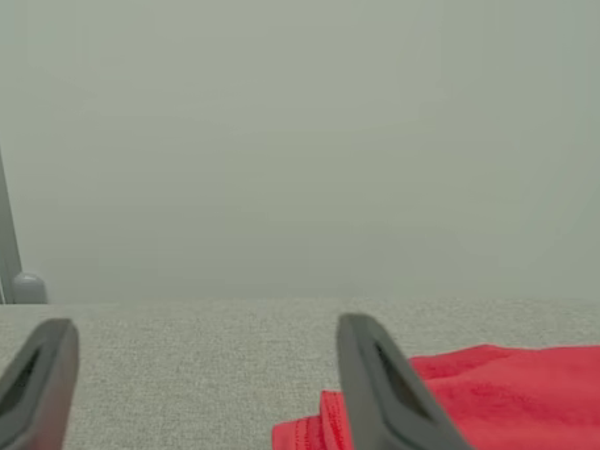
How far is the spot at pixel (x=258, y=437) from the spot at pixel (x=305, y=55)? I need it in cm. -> Roughly 49.9 centimetres
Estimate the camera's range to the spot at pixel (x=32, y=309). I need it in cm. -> Roughly 46.2 centimetres
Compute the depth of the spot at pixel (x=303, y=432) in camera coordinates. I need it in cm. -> Roughly 27.7 centimetres
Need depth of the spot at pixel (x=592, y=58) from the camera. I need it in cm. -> Roughly 77.3 centimetres
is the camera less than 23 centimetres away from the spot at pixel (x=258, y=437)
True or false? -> False
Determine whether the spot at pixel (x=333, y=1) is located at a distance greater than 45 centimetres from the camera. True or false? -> True
